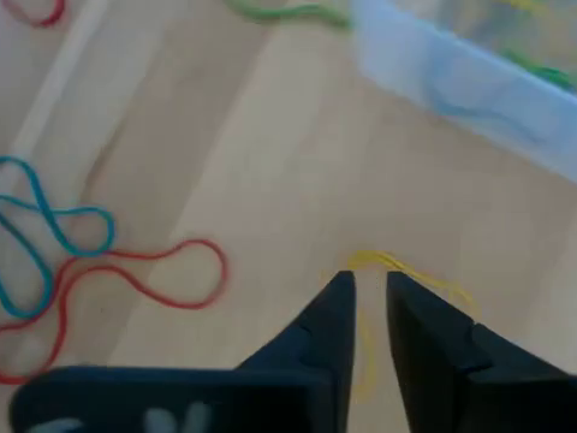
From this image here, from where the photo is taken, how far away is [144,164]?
8.23 inches

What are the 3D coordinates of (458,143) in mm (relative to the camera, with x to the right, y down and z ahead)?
(90, -38, 198)

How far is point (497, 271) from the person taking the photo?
196mm

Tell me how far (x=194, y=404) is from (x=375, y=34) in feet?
0.480

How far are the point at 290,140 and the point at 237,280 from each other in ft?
0.257

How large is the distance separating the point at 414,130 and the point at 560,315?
0.414 ft

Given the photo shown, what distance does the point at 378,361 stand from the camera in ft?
0.655

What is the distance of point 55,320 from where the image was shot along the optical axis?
211 mm

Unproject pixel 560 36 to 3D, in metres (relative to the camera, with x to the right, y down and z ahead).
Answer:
(0.144, -0.095, 0.193)

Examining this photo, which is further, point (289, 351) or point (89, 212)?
point (89, 212)

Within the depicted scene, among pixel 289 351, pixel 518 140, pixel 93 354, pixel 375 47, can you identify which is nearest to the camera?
pixel 289 351

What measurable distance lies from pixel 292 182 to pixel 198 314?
84 millimetres

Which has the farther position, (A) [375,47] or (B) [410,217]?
(B) [410,217]

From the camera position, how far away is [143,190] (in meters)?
0.209

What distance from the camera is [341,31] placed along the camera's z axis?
203 mm

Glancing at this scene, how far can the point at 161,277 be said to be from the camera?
20.8 centimetres

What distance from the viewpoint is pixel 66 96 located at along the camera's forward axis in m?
0.212
